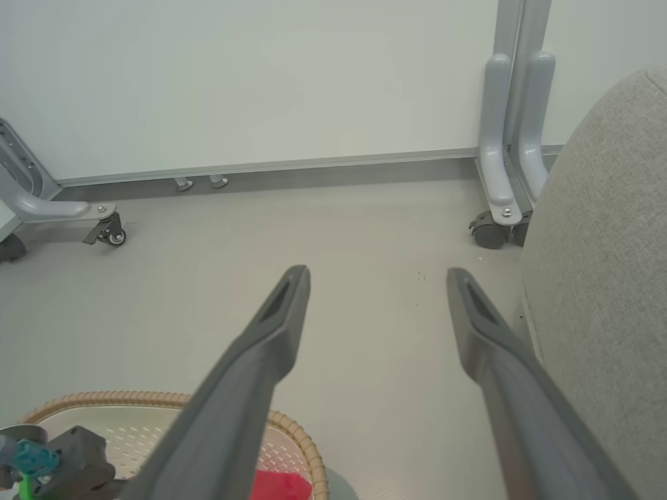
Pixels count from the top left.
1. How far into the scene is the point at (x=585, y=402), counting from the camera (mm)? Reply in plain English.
Measured from the camera, the point at (x=585, y=402) is 203 millimeters away.
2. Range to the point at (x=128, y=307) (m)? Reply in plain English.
The distance between the lens and the point at (x=128, y=307) is 0.607 meters.
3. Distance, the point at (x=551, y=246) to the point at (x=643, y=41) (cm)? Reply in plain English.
The segment joining the point at (x=551, y=246) and the point at (x=643, y=41) has a length of 46.2 centimeters.
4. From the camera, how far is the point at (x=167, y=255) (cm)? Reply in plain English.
Relative to the camera, the point at (x=167, y=255) sits at a depth of 68.5 centimeters.
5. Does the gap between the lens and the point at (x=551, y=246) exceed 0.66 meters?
No.
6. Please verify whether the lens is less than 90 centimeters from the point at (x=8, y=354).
Yes.
